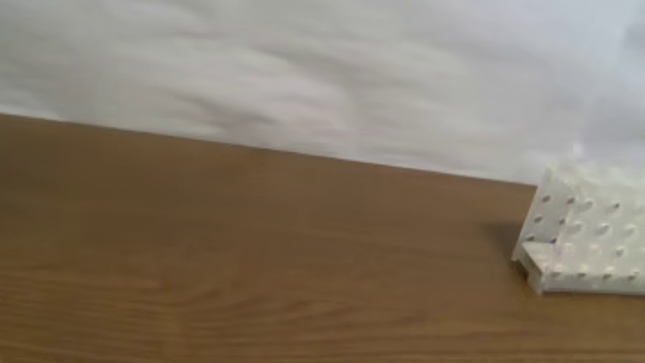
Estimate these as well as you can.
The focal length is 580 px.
(1) Compute the depth of the surface at [638, 233] in camera coordinates. Give it in inches.
Solution: ~18.4 inches
(2) Which is the far one, the surface at [531, 4] or the surface at [163, 324]?
Solution: the surface at [531, 4]
(3) which is nearer, the surface at [92, 313] or the surface at [327, 86]
Solution: the surface at [92, 313]
